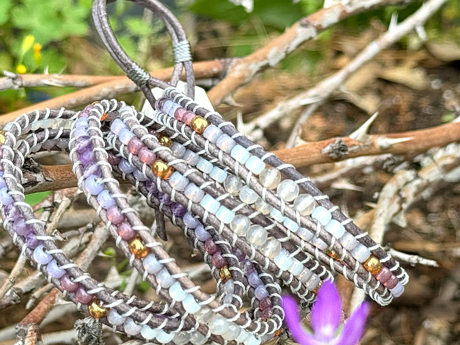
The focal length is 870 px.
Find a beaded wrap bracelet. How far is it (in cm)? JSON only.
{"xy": [193, 197], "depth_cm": 19.5}
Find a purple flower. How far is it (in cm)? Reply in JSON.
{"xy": [326, 324], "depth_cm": 16.6}
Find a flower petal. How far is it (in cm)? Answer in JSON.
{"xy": [300, 329], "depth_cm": 15.9}
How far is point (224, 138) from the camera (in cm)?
20.2
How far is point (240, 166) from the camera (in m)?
0.199
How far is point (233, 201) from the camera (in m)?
0.198
